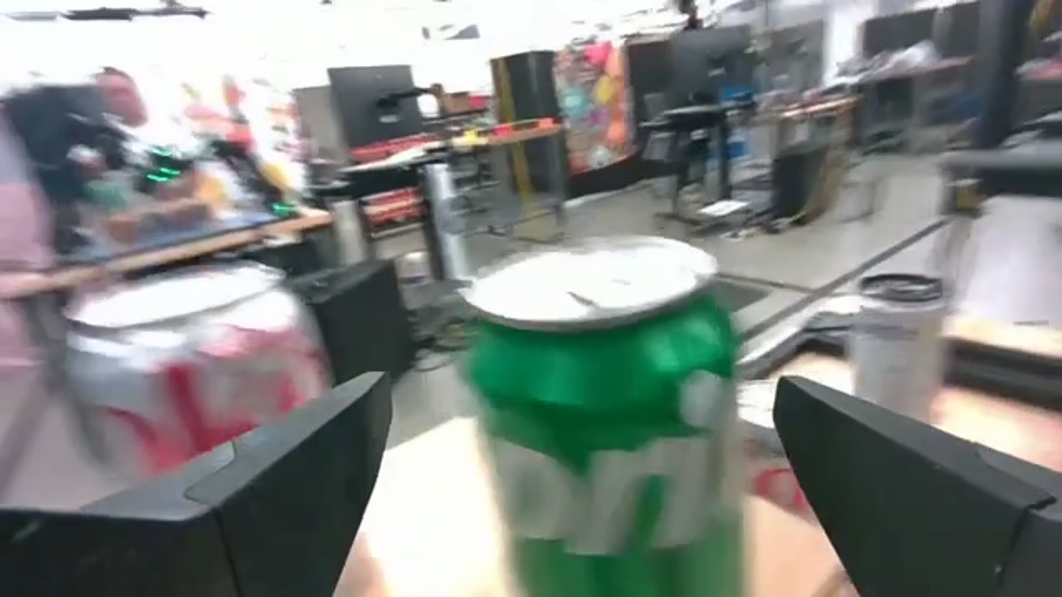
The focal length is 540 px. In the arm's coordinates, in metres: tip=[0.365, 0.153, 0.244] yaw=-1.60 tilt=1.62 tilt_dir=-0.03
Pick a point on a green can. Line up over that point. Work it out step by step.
Green can: pixel (606, 417)
Spot straight below the gripper: (591, 455)
Error right in the image ≈ 0.004 m
Error up in the image ≈ 0.004 m
Image right, in the arm's axes = (cos(yaw), sin(yaw)) = (cos(-1.60), sin(-1.60)) = (-0.029, -1.000)
Image up, in the arm's axes = (-sin(yaw), cos(yaw)) = (1.000, -0.029)
Move = error right × image right + error up × image up = 0.004 × (-0.029, -1.000) + 0.004 × (1.000, -0.029) = (0.004, -0.004) m
Target = tip + move = (0.365, 0.153) + (0.004, -0.004) = (0.369, 0.149) m
Distance to move = √(0.004² + (-0.004)²) = 0.006 m
Lined up already (within 0.02 m)? 0.006 < 0.02, so yes
